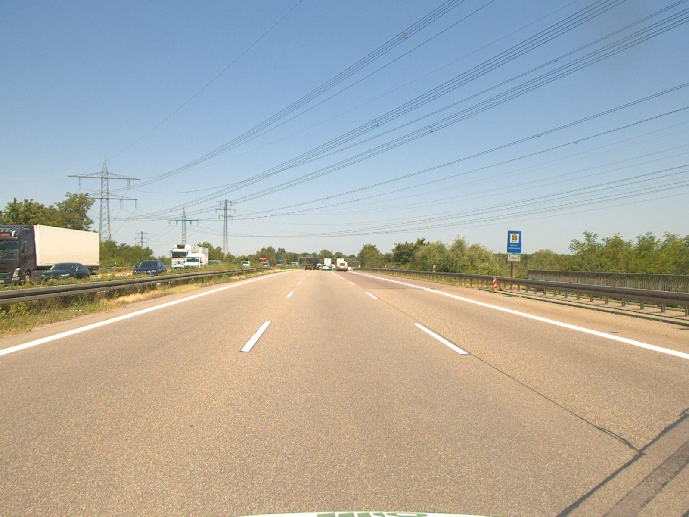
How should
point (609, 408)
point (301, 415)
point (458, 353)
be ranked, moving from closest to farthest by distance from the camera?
point (301, 415), point (609, 408), point (458, 353)

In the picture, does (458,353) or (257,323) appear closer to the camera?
(458,353)

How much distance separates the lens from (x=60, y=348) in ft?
38.8

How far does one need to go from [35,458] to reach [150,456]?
848mm

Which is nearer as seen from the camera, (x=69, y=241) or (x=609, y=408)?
(x=609, y=408)

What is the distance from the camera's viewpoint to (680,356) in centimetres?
1150

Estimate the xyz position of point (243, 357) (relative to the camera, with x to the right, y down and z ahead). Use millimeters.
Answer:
(-1588, 1485, 10933)

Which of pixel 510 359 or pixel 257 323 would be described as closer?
pixel 510 359

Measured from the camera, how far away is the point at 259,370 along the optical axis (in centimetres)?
961

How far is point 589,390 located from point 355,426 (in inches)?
133

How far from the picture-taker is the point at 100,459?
5.26 metres

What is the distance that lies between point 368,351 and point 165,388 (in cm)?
439

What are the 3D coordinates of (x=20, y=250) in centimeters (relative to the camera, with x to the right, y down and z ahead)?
(-2168, -48, 4623)

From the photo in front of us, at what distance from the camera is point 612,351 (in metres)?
12.2

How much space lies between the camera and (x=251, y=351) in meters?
11.6

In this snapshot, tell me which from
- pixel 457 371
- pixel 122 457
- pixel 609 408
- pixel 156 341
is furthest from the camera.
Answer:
pixel 156 341

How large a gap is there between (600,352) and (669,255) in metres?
18.9

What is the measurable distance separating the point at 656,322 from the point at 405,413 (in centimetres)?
1303

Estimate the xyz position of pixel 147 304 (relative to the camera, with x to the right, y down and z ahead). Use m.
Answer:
(-6.63, 1.48, 23.27)

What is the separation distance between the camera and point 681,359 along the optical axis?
11271 mm

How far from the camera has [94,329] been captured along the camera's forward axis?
1493cm

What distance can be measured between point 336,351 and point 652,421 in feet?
19.6

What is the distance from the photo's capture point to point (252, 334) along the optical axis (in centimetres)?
1427
